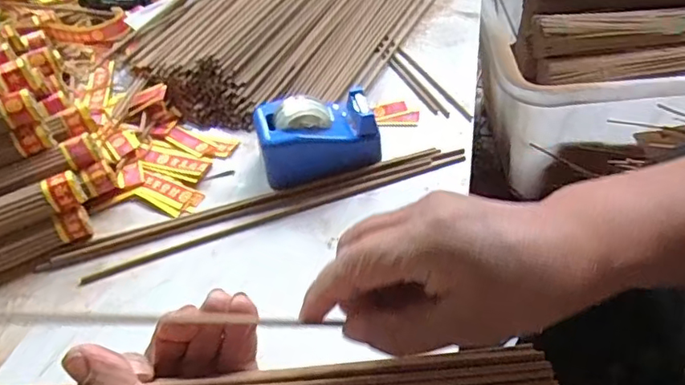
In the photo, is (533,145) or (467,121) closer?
(467,121)

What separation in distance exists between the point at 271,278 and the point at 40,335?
0.159 metres

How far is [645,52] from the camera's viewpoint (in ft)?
2.938

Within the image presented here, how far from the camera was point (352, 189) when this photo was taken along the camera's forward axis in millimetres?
472

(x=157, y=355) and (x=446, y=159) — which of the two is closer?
(x=157, y=355)

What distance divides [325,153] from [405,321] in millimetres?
254

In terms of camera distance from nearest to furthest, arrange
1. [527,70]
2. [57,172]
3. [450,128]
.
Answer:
[57,172] → [450,128] → [527,70]

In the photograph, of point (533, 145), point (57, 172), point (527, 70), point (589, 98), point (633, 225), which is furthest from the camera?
point (527, 70)

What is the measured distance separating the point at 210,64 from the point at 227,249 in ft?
0.594

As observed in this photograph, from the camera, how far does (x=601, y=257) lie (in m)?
0.230

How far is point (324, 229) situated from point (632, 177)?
0.791 ft

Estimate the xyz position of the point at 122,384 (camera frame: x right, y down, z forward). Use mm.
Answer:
(-84, 74, 227)

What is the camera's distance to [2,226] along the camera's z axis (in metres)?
0.439

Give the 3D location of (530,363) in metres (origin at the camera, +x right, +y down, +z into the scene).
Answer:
(0.088, 0.080, 0.261)

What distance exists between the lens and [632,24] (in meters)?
0.892

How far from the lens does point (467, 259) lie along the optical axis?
0.215 m

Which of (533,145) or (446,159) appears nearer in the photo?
(446,159)

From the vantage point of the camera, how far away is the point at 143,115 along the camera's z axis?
0.535 m

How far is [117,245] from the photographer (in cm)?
45.1

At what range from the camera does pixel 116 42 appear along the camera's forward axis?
610mm

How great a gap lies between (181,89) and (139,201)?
0.120 m

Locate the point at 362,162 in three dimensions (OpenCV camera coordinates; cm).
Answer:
(1.8, -2.5, 47.8)

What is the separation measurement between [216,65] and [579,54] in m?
0.634
